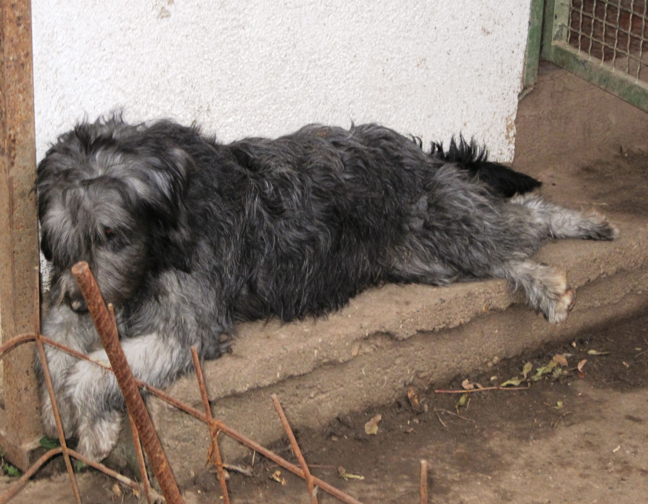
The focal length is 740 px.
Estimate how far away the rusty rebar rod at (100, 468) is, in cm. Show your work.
Opposite edges: (67, 450), (139, 488)
Real size ≈ 28.3 cm
Size in pixels = sqrt((139 - 67)^2 + (488 - 450)^2) = 81 px
Distance from the camera = focal length * real size / size in pixels = 740 * 28.3 / 81 = 258.5 cm
